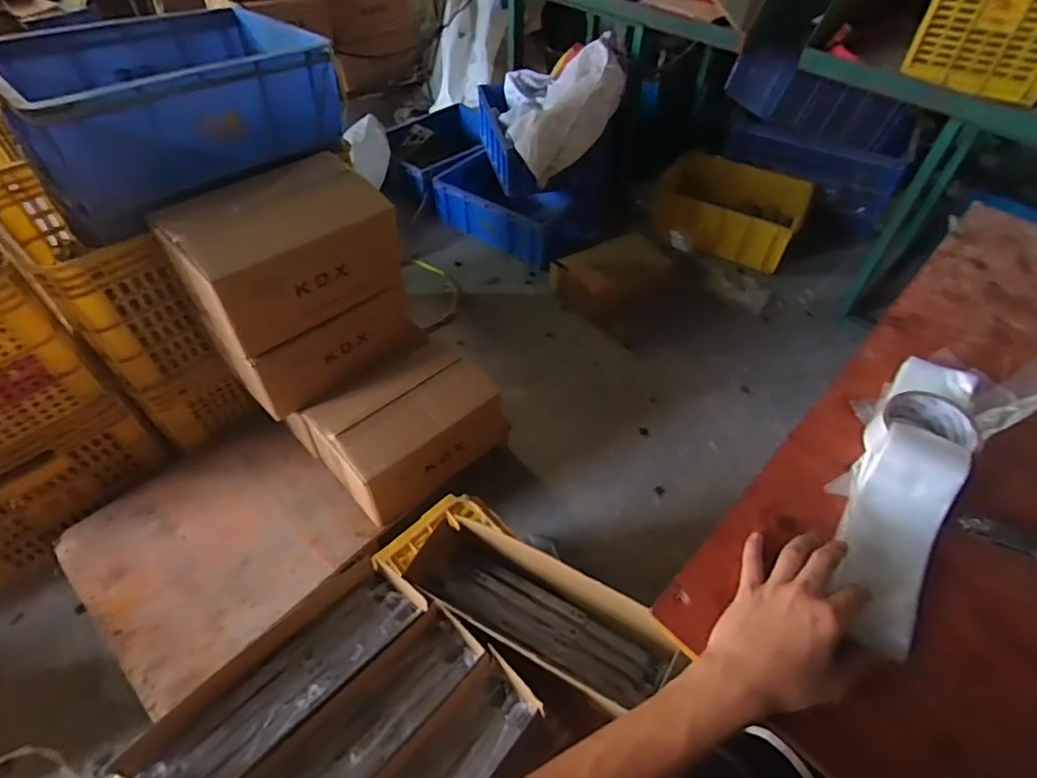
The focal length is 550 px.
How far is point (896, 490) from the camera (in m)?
0.486
